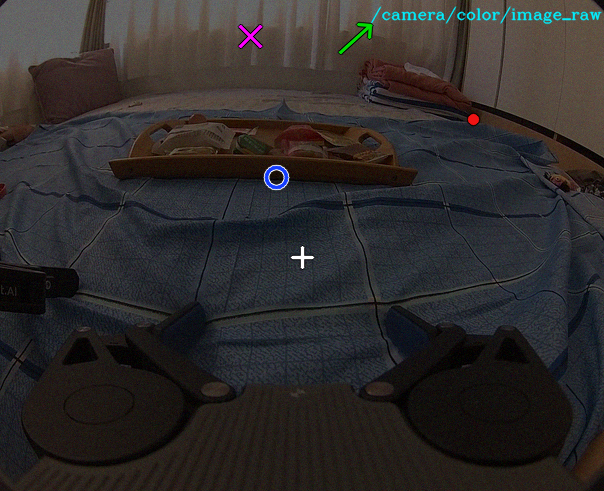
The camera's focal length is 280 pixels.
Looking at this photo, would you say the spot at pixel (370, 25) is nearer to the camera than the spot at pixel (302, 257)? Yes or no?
no
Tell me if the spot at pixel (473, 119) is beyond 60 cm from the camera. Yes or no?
yes
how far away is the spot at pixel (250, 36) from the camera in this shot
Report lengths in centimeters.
128.5
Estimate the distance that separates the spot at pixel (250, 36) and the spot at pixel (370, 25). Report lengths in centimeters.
71.0
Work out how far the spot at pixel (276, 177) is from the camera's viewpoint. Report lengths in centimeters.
30.8
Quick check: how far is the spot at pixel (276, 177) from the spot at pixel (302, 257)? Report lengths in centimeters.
14.6
